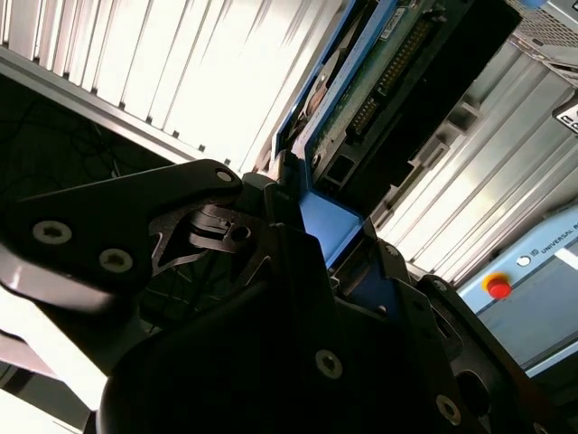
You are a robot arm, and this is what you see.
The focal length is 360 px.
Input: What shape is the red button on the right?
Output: round
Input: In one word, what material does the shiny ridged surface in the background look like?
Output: metal
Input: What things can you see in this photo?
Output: a black gripper, a blue-framed device with a circuit board, a control panel with an emergency stop, ridged metal surface, cables
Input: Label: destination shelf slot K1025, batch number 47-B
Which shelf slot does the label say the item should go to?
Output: K1025
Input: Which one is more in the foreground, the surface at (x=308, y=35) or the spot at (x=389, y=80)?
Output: The spot at (x=389, y=80).
